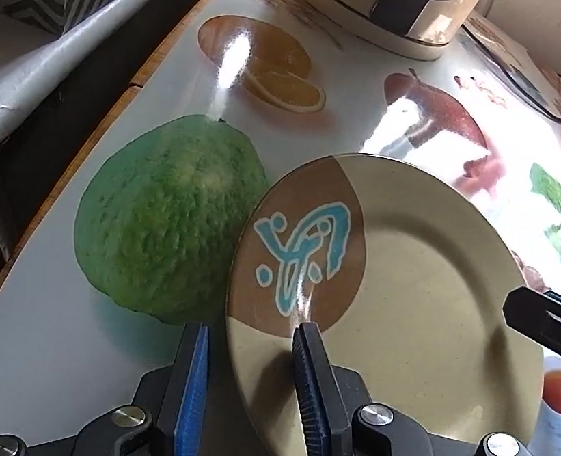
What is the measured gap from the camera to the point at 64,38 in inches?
7.01

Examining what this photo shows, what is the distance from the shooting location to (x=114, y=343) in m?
0.12

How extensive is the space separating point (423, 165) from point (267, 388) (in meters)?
0.15

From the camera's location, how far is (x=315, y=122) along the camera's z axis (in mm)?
202

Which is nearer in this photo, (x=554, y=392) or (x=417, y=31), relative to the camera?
(x=554, y=392)

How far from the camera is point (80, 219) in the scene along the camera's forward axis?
135mm

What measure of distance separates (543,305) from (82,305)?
17.3cm

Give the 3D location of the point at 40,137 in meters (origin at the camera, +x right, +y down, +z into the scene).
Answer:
(-0.125, -0.048, 0.190)

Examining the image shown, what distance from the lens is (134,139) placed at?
15.9 cm

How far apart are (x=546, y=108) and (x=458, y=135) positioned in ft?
0.69

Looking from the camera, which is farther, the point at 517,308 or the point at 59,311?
the point at 517,308

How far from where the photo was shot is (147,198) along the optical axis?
0.487 feet

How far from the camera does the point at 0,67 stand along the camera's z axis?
15.6 centimetres

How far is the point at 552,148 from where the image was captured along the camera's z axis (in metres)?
0.31

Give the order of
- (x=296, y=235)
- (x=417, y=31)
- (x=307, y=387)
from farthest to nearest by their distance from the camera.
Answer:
(x=417, y=31), (x=296, y=235), (x=307, y=387)

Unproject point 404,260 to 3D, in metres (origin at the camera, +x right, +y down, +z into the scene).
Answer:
(0.050, 0.013, 0.164)

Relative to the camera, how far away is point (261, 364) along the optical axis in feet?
0.38

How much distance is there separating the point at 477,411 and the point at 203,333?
0.11 metres

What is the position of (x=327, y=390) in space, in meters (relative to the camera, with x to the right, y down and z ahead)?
(0.011, 0.035, 0.086)

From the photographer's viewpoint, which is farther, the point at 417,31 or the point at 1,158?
the point at 417,31

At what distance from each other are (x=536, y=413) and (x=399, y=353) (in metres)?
0.07

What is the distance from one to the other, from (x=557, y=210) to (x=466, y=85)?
0.12 metres

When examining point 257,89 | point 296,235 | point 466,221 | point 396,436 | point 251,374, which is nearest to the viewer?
point 396,436
